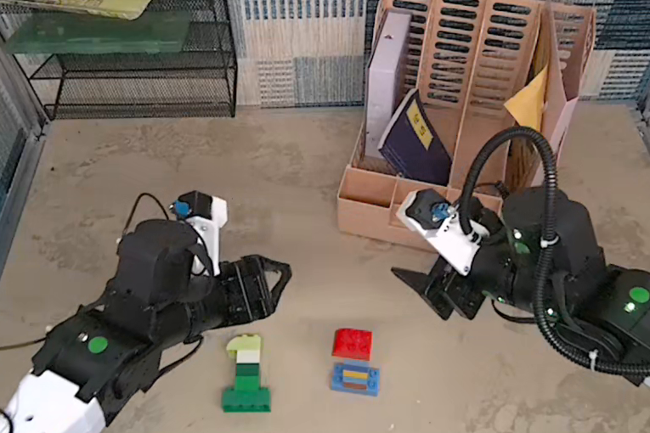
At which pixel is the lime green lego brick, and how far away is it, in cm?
(238, 344), 90.9 cm
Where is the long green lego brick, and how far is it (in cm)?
(235, 401), 86.6 cm
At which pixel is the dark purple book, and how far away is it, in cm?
(412, 144), 104.3 cm
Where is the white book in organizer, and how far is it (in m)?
(389, 64), 0.997 m
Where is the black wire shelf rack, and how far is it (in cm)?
(87, 63), 116.9 cm
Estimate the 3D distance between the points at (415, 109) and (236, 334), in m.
0.45
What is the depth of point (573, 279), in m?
0.54
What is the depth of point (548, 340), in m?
0.54
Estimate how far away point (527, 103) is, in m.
0.88
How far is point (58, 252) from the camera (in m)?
1.04
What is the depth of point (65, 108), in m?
1.14
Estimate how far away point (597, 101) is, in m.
1.27
